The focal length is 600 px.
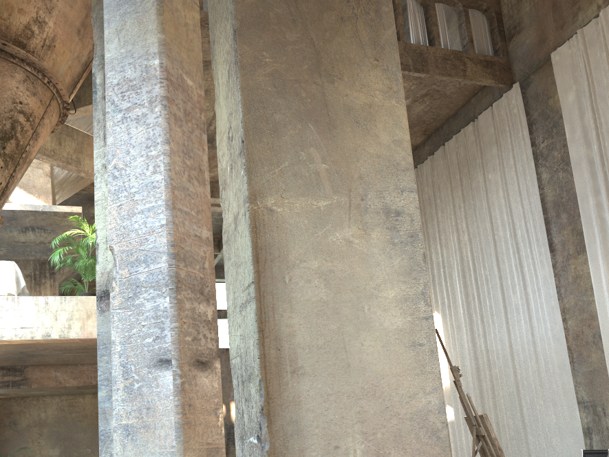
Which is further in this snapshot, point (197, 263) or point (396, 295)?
point (396, 295)

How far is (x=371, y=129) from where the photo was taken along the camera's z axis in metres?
3.84

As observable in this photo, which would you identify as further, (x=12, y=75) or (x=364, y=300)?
(x=12, y=75)

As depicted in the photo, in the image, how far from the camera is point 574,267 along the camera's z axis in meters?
12.2

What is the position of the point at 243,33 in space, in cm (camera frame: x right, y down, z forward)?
(-36, -114, 375)

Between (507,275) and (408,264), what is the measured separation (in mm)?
11010

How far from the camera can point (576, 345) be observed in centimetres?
1197

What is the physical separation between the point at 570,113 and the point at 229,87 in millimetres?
10429

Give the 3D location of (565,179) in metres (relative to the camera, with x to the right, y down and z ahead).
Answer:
(5.29, -0.97, 12.64)

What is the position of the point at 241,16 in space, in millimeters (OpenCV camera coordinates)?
(-378, -1243, 3781)

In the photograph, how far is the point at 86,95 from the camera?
25.5 feet

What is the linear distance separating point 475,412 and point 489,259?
448 inches

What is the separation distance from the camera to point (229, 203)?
3760 mm

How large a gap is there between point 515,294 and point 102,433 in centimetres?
1140

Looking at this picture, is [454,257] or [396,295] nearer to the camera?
[396,295]

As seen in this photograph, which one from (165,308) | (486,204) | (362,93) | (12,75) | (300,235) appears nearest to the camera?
(165,308)

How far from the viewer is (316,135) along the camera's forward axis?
3.69 metres

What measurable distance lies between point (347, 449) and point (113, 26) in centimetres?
233

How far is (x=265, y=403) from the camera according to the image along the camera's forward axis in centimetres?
302

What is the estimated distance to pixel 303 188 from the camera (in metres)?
3.53

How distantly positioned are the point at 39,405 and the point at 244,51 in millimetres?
23429

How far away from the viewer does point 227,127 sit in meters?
3.85

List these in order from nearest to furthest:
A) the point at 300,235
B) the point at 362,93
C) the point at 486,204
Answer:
the point at 300,235, the point at 362,93, the point at 486,204
